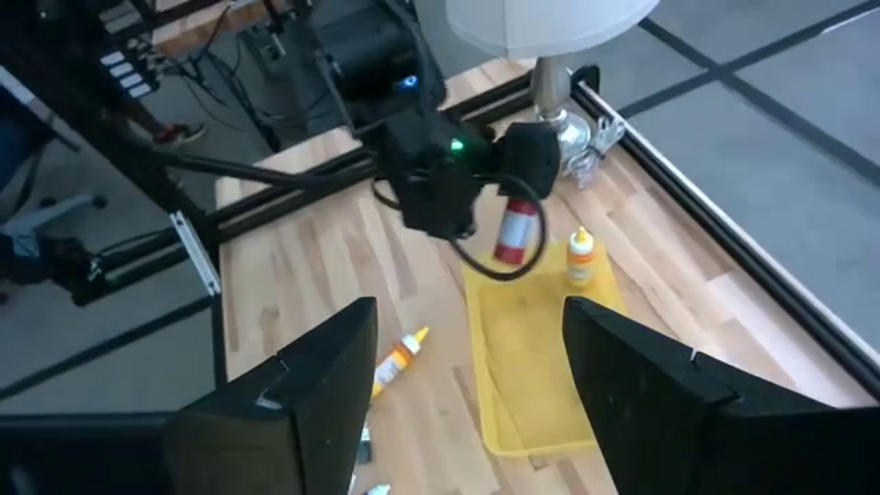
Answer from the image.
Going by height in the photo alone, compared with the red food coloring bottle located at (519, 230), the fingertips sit lower.
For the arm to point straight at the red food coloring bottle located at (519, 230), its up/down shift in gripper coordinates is 9.5 centimetres down.
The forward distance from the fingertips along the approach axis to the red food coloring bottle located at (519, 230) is 34.7 centimetres.
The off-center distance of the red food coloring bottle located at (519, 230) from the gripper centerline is 7.4 centimetres right.
